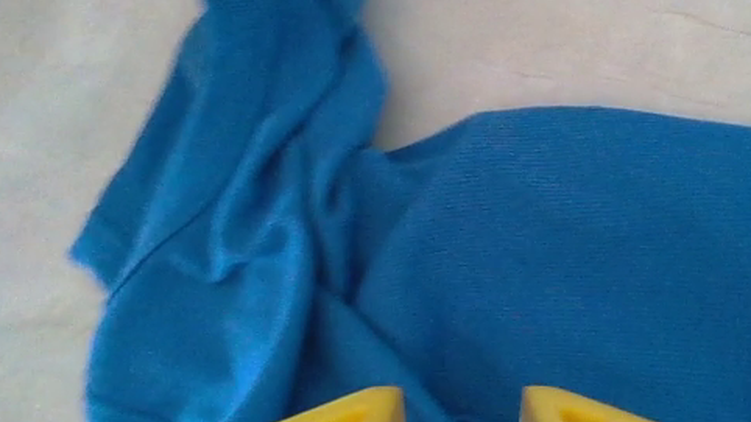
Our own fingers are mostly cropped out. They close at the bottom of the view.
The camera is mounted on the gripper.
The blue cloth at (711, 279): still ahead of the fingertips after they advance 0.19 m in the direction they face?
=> no
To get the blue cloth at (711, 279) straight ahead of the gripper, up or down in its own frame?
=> down
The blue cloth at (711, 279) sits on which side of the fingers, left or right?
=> right
